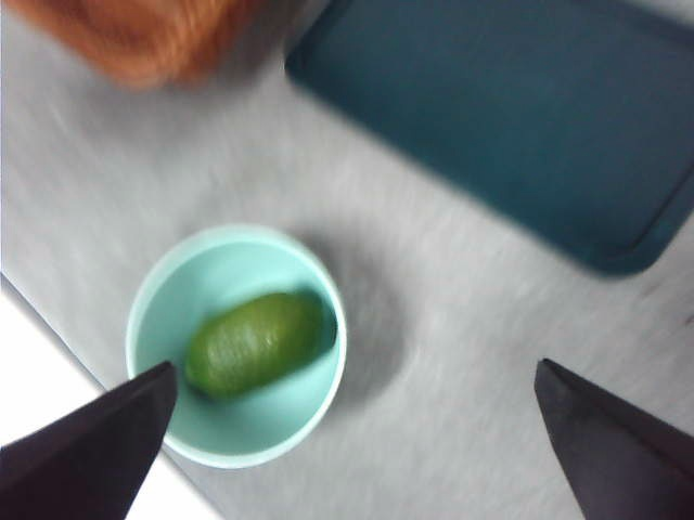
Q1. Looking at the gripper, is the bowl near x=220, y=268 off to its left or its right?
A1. Left.

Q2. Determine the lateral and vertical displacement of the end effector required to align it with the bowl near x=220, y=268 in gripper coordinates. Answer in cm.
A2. Left 8.0 cm / down 3.7 cm.

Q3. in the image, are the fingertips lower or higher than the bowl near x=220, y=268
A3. Lower.

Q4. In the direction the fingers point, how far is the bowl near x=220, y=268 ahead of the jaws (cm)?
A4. Approximately 16.2 cm.

